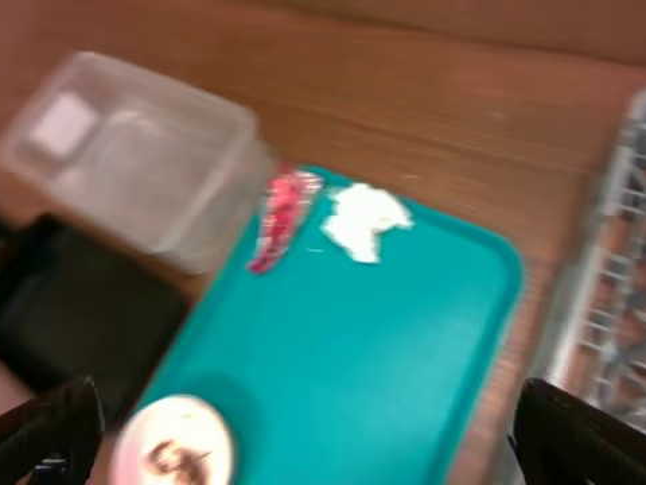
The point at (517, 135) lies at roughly 0.505 meters from the camera.
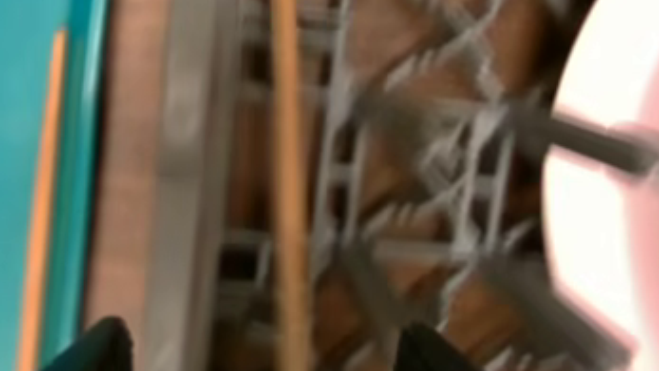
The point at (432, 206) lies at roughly 0.226 meters from the camera.
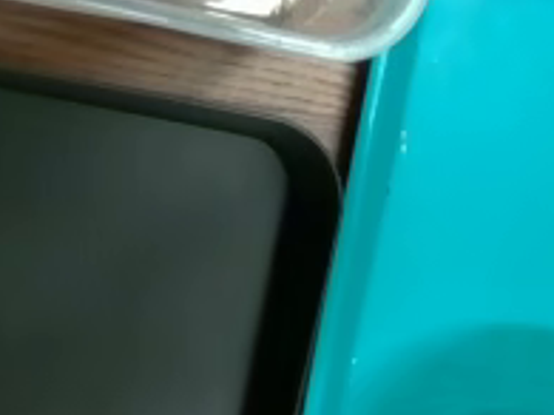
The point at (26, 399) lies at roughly 0.311 meters from the camera.
